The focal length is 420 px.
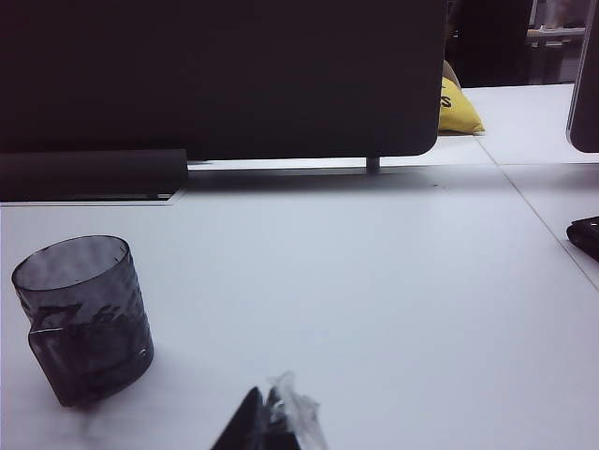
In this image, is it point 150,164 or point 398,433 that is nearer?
point 398,433

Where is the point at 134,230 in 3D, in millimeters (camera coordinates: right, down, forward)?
(-227, 9, 567)

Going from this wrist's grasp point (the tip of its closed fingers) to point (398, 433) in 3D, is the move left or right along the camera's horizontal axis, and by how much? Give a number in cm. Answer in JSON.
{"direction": "right", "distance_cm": 6.8}

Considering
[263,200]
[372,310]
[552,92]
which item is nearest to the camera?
[372,310]

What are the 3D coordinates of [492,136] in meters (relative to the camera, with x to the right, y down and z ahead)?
(0.378, -0.175, 0.860)

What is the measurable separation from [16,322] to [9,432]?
14.0 centimetres

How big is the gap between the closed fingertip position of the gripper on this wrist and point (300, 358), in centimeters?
24.9

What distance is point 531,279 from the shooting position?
0.412m

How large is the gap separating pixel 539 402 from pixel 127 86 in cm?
70.6

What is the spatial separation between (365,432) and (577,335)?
0.196 m

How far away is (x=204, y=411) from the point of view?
0.296 m

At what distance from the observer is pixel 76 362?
29.5 cm

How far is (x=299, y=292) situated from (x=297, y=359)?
90 millimetres

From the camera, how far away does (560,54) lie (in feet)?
11.339

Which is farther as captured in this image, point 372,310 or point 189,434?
point 372,310

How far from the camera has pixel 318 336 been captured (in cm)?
35.8

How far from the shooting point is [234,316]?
1.275 feet

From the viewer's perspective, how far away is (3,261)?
0.510 meters

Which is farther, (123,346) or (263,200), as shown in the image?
(263,200)

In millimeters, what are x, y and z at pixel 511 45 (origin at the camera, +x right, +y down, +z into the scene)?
(1307, -1126, 2707)

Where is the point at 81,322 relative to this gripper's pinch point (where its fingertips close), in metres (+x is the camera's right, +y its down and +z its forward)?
(-0.140, 0.028, 0.189)

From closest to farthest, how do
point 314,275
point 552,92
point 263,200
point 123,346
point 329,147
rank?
point 123,346 → point 314,275 → point 263,200 → point 329,147 → point 552,92

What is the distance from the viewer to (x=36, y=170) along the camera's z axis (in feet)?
2.487

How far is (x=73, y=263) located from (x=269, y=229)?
24.9 centimetres

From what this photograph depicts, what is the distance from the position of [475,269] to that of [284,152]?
1.295ft

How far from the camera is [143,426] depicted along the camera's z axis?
0.945 feet

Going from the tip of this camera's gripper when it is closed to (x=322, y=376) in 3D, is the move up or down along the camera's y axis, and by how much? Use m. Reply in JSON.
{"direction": "down", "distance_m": 0.076}
